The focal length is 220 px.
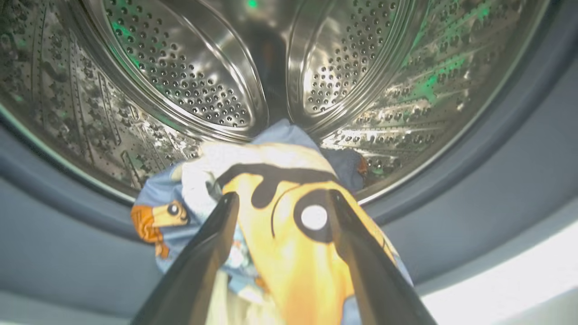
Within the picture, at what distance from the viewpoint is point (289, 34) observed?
0.316 m

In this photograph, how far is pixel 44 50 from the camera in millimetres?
206

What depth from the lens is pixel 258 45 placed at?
1.060 ft

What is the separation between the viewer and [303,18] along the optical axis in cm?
30.5

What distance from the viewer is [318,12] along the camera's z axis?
0.985 ft

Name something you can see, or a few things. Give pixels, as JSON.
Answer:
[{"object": "clothes", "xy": [279, 225]}, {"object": "steel drum", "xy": [181, 68]}, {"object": "grey gasket", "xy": [473, 203]}]
